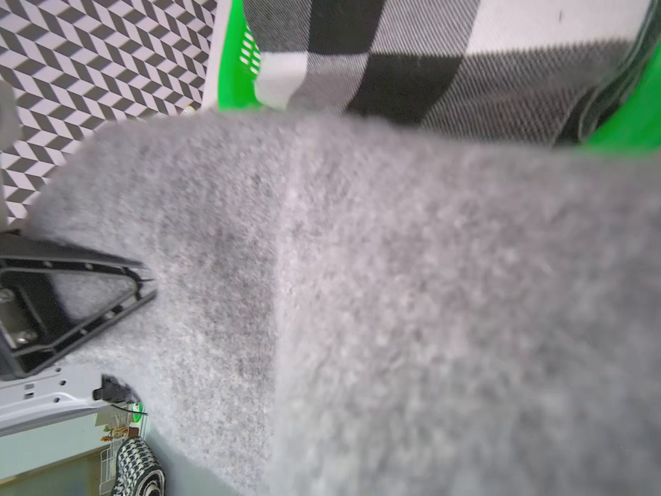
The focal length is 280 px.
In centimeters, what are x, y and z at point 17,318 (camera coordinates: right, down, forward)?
(-16.0, 3.4, 13.8)

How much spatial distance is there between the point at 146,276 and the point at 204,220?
52 mm

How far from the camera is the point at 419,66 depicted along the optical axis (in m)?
0.184

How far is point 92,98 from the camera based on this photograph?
49.2cm

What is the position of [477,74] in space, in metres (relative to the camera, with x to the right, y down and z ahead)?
(0.083, -0.092, 0.161)

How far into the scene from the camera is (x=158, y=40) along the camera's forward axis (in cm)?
53.5

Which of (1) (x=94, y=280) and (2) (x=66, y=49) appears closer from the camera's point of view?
(1) (x=94, y=280)

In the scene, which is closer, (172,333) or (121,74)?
(172,333)

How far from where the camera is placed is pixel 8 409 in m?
0.292

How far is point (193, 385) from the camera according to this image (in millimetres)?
146

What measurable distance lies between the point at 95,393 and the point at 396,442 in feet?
1.364

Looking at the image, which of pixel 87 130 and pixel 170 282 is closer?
pixel 170 282

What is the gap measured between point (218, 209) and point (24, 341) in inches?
4.86

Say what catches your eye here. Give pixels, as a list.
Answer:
- scarf [397, 278]

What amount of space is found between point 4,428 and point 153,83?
0.545 meters

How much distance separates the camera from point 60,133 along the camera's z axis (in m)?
0.475

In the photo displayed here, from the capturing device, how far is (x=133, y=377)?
16.5 cm

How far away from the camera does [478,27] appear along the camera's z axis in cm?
16.3
